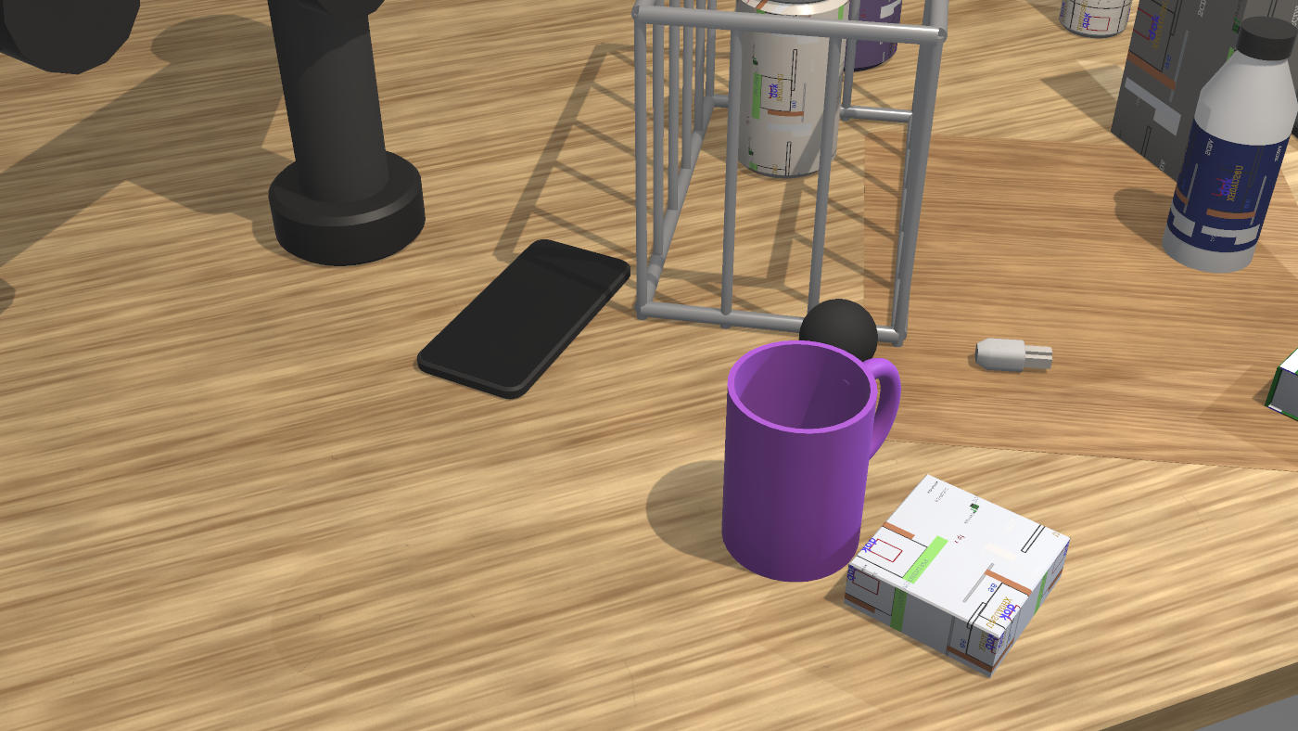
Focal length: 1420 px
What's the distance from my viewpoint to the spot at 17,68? 108.8 centimeters or so.
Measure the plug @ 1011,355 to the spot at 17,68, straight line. 78.3 centimeters or so.
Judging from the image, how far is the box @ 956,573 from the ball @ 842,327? I get 17.2 centimeters.
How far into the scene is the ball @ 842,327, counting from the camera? I'd estimate 75.4 centimeters.
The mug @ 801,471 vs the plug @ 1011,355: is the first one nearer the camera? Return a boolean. true
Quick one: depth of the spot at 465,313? About 81.7 centimeters from the camera.
